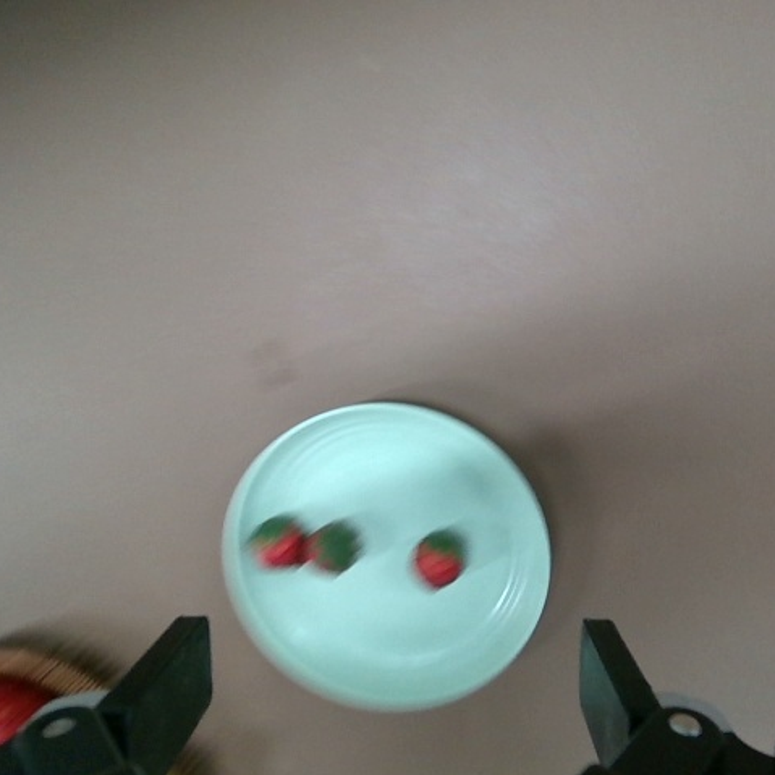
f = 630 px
Measure the gap from the fingertips to the strawberry located at (440, 550). [centimeters] Roughly is fine. Leave out the unit.
Answer: 22
For alignment with the plate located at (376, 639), is a rightward move of the end effector required? (Y/N)
Answer: N
how far forward along the approach axis is the plate relative to the finger tips
[centimeters] Roughly is fine. Leave out the unit.
Answer: 23
wrist cam says up or down from the gripper's centerline for the plate?
Answer: down
